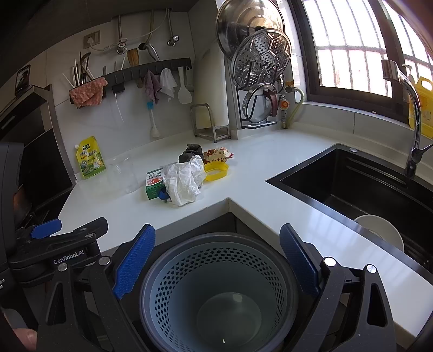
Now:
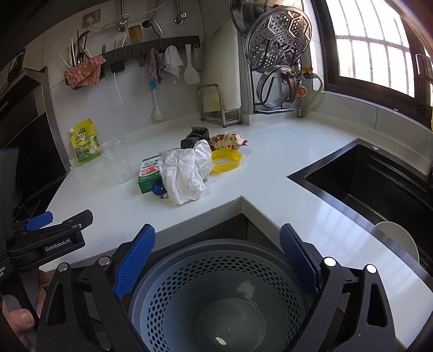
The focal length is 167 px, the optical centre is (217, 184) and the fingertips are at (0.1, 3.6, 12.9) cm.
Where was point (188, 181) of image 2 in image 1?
[186, 187]
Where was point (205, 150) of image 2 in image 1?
[199, 164]
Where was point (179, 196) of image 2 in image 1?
[180, 199]
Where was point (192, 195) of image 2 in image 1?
[189, 198]
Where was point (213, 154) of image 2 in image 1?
[205, 166]
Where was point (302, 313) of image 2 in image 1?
[285, 297]
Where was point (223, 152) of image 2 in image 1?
[214, 164]
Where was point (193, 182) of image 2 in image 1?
[190, 188]
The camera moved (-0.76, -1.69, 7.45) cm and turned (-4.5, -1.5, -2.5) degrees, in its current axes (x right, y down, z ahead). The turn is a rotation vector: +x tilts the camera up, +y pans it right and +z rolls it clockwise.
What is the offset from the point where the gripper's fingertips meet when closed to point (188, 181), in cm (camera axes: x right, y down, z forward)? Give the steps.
In image 1: (186, 187)
Lens distortion: small
With the camera's turn undone = (186, 187) rotated by (4.5, 1.5, 2.5) degrees = (191, 173)
Shift in y = 173 - 181 = -8 px, too small to triangulate
Estimated depth ≈ 24.9 cm
Right of the camera = (x - centre x) × depth / focal length = (188 - 217) × 24.9 / 167 = -4.3 cm
Down from the camera = (y - centre y) × depth / focal length = (181 - 184) × 24.9 / 167 = -0.4 cm
Offset = (right, down, depth) - fingertips = (-4.3, -0.4, 24.9) - (0.1, 3.6, 12.9) = (-4.4, -4.0, 12.0) cm
Would closing now pinch that exact spot? no
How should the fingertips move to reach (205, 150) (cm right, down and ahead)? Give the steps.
In image 1: (199, 164)
Lens distortion: small
With the camera's turn undone = (199, 164) rotated by (4.5, 1.5, 2.5) degrees = (204, 150)
Shift in x = 204 - 205 = -1 px, too small to triangulate
Estimated depth ≈ 28.2 cm
Right of the camera = (x - centre x) × depth / focal length = (205 - 217) × 28.2 / 167 = -2.0 cm
Down from the camera = (y - centre y) × depth / focal length = (150 - 184) × 28.2 / 167 = -5.7 cm
Offset = (right, down, depth) - fingertips = (-2.0, -5.7, 28.2) - (0.1, 3.6, 12.9) = (-2.1, -9.3, 15.3) cm
Would closing now pinch that exact spot? no
